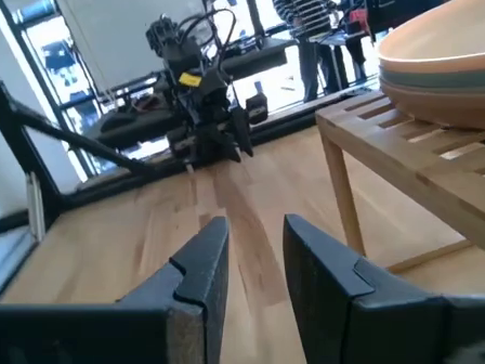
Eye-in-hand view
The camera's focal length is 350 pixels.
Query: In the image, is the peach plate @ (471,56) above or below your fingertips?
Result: above
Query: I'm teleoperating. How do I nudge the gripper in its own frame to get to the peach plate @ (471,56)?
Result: 95 millimeters to the right, 49 millimeters up and 59 millimeters forward
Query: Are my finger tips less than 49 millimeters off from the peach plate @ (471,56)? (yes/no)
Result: no
